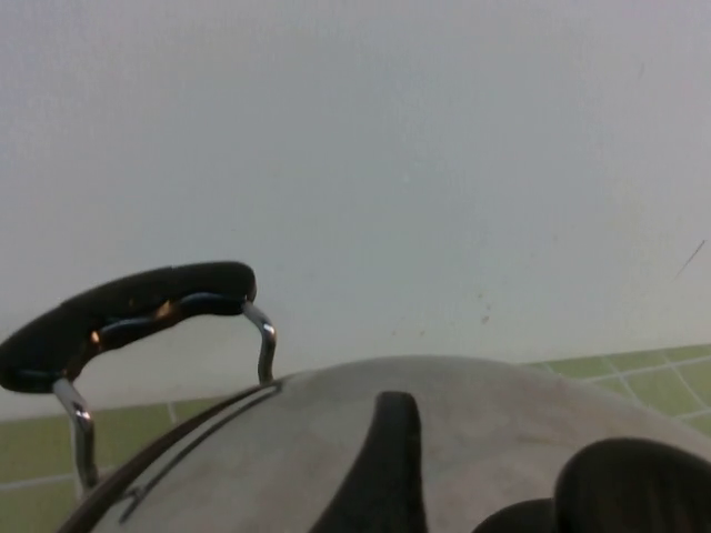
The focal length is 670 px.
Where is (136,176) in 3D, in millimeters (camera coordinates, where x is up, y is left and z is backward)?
(44, 95, -298)

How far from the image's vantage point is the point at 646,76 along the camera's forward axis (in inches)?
13.93

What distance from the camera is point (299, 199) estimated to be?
33.1 centimetres

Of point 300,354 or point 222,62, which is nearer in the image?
point 222,62

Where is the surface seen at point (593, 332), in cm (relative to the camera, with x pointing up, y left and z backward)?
(-4.1, -17.3, -48.1)

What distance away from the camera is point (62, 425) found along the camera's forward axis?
399mm

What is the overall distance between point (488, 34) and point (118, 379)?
266 mm

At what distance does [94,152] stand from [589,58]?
0.237 meters

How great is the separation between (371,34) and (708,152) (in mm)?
235

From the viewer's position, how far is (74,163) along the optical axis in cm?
28.6

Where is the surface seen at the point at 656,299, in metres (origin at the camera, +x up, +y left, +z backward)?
(-0.017, -0.213, -0.473)

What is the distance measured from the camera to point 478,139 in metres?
0.342

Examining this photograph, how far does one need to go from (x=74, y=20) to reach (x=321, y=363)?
24.0 centimetres

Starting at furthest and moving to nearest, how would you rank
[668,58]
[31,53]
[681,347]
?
[681,347] > [668,58] > [31,53]

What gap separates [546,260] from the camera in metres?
0.419

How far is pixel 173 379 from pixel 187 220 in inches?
4.64

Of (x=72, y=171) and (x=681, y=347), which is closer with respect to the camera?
(x=72, y=171)

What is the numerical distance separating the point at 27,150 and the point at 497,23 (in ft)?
0.686

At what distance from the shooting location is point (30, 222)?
0.297 meters

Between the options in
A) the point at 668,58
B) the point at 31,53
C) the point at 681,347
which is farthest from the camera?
the point at 681,347

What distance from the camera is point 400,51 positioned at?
29.7 centimetres

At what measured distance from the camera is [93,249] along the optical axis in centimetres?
31.4

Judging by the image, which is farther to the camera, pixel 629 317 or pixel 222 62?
pixel 629 317
